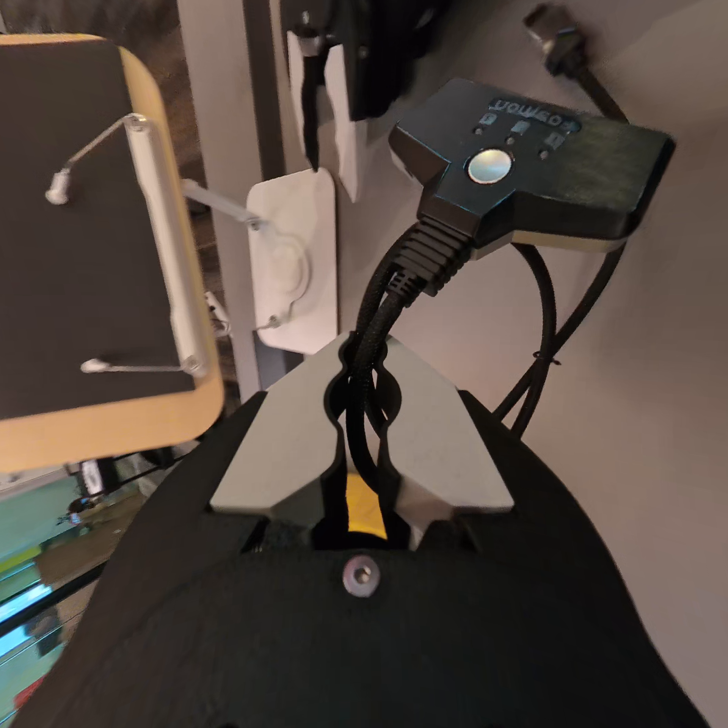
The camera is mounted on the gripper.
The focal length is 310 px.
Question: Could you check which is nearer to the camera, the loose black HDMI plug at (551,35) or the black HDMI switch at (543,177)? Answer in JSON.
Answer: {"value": "black HDMI switch"}

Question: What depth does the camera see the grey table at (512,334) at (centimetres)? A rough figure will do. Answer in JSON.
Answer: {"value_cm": 28}

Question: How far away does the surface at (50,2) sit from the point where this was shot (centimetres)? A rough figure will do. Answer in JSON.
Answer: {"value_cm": 223}

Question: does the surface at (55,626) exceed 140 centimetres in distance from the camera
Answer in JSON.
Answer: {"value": true}

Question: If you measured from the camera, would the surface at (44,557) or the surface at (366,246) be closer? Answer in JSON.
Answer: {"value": "surface at (366,246)"}

